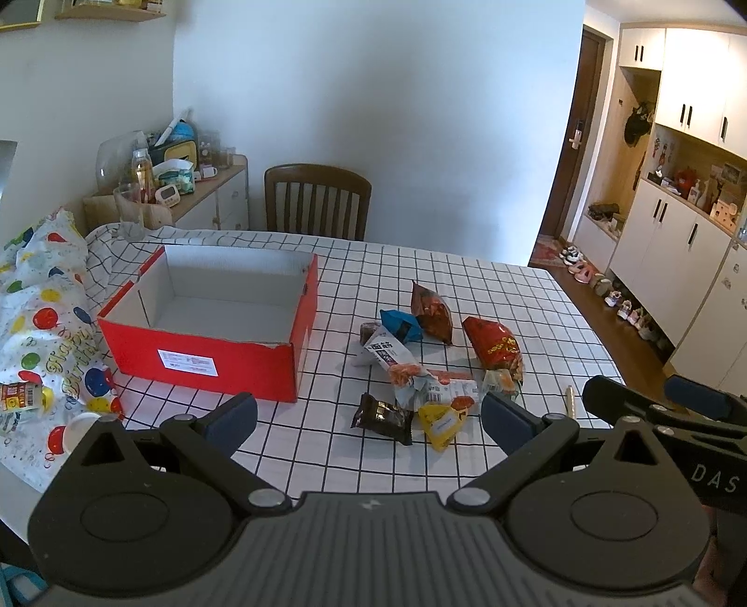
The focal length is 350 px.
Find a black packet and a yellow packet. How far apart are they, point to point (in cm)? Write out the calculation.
Black packet: at (383, 418), depth ≈ 37.9 cm
Yellow packet: at (441, 423), depth ≈ 37.5 cm
Difference in the image plane ≈ 6.6 cm
Depth difference = 37.9 - 37.5 = 0.4 cm
Straight-line distance = √(difference in the image plane² + depth difference²) = √(6.6² + 0.4²) = 6.6 cm
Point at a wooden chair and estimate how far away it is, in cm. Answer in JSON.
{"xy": [318, 201], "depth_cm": 131.4}
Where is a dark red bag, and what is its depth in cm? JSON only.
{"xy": [432, 313], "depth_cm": 50.7}
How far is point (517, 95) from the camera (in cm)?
103.7
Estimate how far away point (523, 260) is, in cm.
146.8
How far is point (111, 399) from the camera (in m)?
0.359
